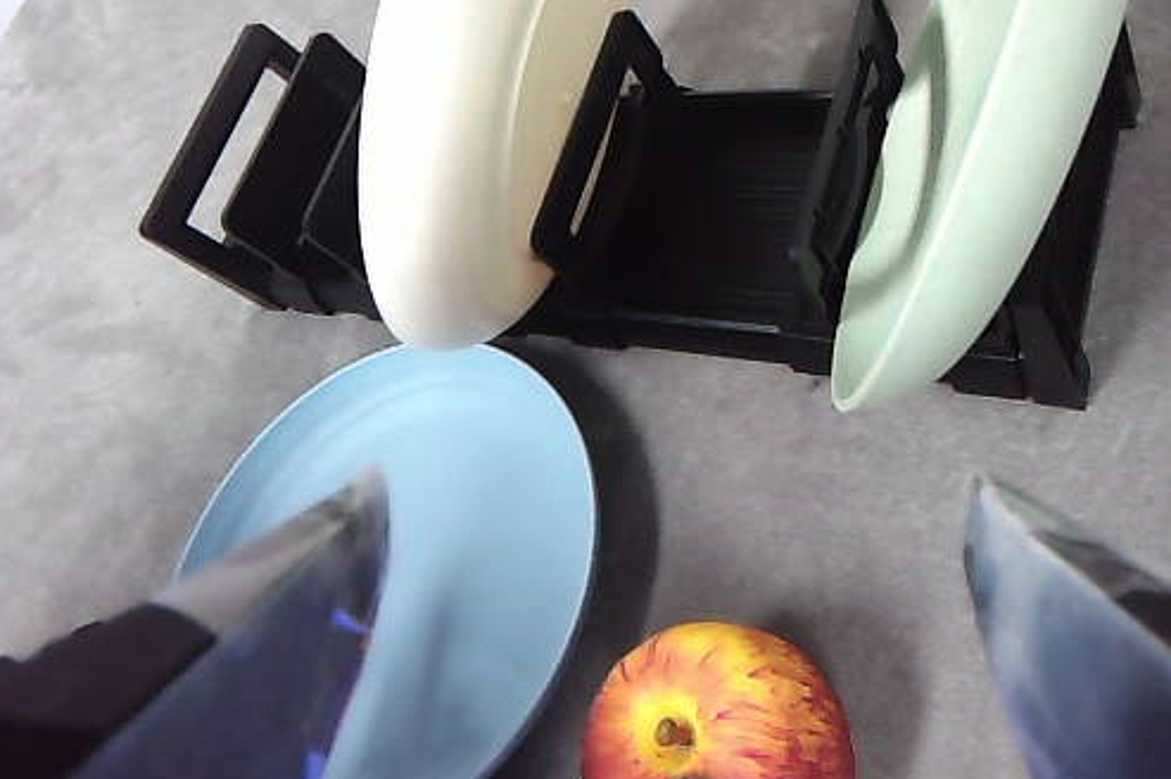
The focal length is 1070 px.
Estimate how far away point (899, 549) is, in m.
0.34
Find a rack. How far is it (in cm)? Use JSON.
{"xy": [720, 217], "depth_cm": 43.4}
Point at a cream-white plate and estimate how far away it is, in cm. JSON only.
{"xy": [495, 55], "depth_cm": 30.5}
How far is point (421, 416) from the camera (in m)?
0.45
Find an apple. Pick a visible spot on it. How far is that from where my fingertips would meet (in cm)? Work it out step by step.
Where the fingertips would meet: at (678, 504), depth ≈ 13.4 cm
Apple: at (720, 730), depth ≈ 27.9 cm
Forward = object depth − fingertip depth = 27.9 − 13.4 = 14.5 cm
Right of the fingertips ≈ 1.1 cm
Down from the fingertips ≈ 8.6 cm
Distance = √(forward² + right² + down²) = √(14.5² + 1.1² + 8.6²) = 16.9 cm
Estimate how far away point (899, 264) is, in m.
0.37
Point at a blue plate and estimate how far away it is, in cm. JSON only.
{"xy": [435, 537], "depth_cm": 42.7}
